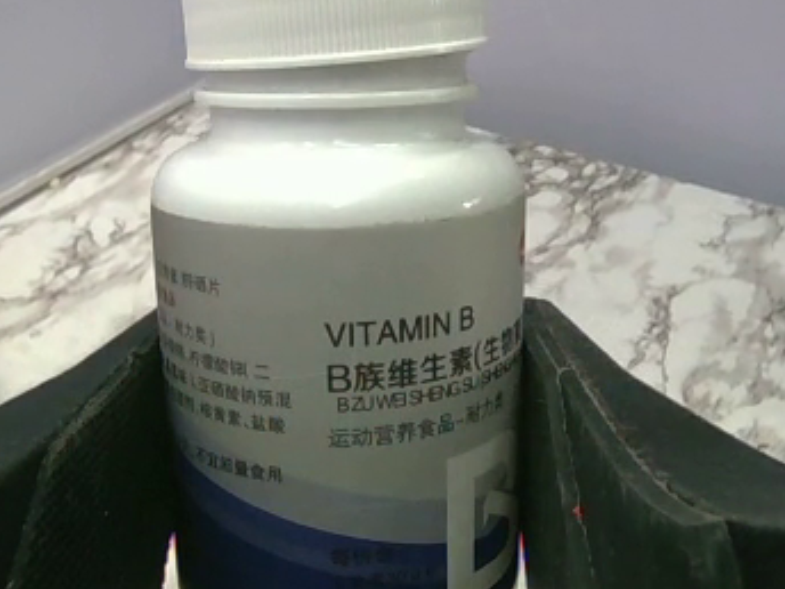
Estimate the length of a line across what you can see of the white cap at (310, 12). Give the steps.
True size ≈ 3.5 cm
Edges: (185, 21), (481, 0)
Size in pixels = √((481 - 185)² + (21 - 0)²) = 297 px
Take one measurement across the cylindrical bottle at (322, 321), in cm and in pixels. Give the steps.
True size ≈ 4.5 cm
Edges: (160, 321), (519, 321)
Size in pixels = 519 - 160 = 359 px
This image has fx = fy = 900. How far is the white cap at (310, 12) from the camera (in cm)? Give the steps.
Distance from the camera = focal length × true size / size in pixels = 900 × 3.5 / 297 = 10.6 cm
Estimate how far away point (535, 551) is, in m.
0.123
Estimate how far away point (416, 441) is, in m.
0.105
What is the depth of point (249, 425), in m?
0.105
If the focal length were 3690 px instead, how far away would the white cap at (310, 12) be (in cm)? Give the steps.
Distance from the camera = focal length × true size / size in pixels = 3690 × 3.5 / 297 = 43.5 cm
